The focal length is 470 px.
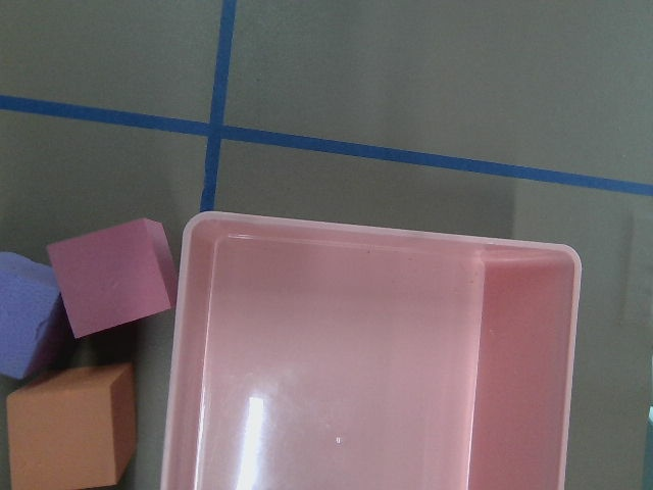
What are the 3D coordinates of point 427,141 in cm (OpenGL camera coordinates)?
(8.3, 8.5, -39.1)

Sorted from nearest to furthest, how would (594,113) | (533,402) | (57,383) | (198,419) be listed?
(57,383), (533,402), (198,419), (594,113)

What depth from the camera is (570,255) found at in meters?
0.304

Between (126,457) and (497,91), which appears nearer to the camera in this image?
(126,457)

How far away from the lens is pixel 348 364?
1.242 feet

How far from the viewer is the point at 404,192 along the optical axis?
38.8 cm

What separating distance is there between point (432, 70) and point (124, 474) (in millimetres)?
399

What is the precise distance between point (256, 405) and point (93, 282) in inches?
6.11

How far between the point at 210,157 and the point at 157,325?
134 mm

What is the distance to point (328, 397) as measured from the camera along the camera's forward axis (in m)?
0.376

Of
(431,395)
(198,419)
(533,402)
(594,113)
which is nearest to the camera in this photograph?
(533,402)

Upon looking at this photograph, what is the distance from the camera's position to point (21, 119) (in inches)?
13.37

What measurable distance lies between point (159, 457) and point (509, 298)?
11.58 inches

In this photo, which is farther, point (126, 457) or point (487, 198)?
point (487, 198)

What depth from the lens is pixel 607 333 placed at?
0.421m

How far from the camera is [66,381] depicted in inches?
12.34

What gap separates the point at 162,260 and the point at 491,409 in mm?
277

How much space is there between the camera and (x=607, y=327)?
0.421 meters

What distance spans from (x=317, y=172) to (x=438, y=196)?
103 mm

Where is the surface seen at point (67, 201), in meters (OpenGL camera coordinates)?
(-0.190, 0.031, -0.345)

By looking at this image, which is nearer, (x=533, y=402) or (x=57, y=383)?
(x=57, y=383)

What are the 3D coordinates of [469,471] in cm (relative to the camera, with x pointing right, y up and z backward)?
(12.0, -19.1, -39.5)

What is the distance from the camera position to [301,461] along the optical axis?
1.223 feet
